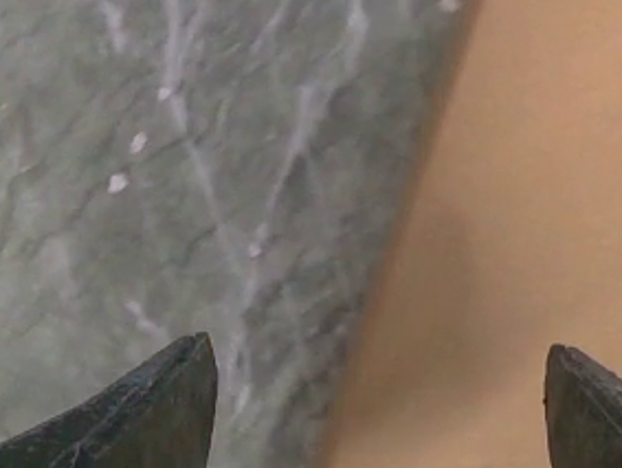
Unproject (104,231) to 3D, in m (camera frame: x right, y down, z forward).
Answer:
(-0.048, 0.000, 0.207)

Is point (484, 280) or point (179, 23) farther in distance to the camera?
point (179, 23)

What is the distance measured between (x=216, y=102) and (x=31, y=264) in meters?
0.057

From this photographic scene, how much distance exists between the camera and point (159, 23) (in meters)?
0.209

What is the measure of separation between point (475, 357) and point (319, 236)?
2.02 inches

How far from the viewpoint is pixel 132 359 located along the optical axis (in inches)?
8.18

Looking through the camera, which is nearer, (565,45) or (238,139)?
(565,45)

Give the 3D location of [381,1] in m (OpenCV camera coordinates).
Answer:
(0.018, -0.058, 0.215)

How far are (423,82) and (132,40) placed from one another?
71mm

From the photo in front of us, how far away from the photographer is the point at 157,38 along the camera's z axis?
209mm

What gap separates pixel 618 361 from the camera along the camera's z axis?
187 mm

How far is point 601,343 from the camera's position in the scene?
187mm

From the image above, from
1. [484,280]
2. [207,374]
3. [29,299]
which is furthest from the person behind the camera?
[29,299]

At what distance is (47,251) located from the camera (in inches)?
8.10

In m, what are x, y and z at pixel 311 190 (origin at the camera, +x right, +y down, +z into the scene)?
(0.000, -0.011, 0.213)

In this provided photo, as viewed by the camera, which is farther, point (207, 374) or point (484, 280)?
point (484, 280)

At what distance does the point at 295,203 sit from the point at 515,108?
0.059 meters

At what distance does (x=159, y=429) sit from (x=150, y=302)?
93 millimetres

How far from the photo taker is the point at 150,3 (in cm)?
20.9

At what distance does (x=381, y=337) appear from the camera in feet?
0.596

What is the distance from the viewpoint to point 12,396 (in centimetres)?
20.5

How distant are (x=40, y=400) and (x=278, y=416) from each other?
0.182 ft

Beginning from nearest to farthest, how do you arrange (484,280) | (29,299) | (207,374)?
(207,374) → (484,280) → (29,299)
